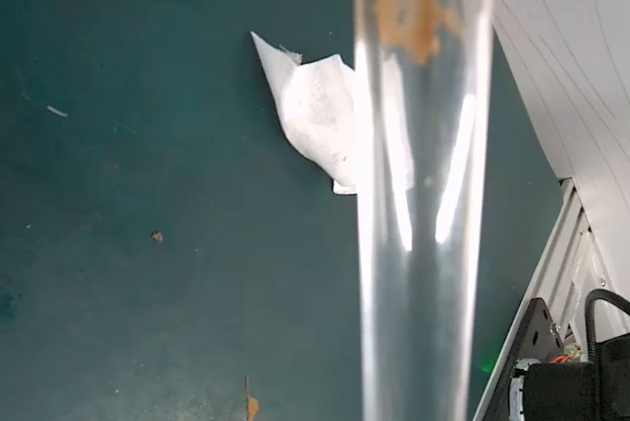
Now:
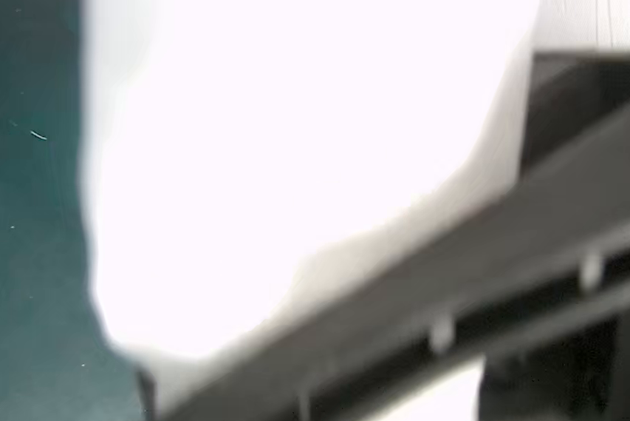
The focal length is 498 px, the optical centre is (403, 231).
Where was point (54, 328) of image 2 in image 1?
[81, 349]
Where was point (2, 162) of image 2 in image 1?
[12, 145]
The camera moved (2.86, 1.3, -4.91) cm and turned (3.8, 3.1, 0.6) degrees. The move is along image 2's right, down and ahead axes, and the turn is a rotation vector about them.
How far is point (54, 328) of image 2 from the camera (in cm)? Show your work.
Match in image 1: (81, 349)
Lens distortion: small, but non-square pixels can throw off triangulation
Depth by eye ≈ 22.3 cm
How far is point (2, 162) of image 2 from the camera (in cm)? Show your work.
Match in image 1: (12, 145)
Lens distortion: small
With the camera's turn undone = (12, 145) rotated by (-3.8, -3.1, -0.6) degrees = (-30, 180)
Disparity in x = -30 − 2 = -32 px
Pixels from centre = -30 − 403 = -433 px
Depth = (focal length × move right − pixels from centre × move ahead) / disparity = (498 × 2.86 − (-433) × (-4.91)) / (-32) = (1424.28 − 2126.03) / (-32) = -701.75 / (-32) = 21.9 cm
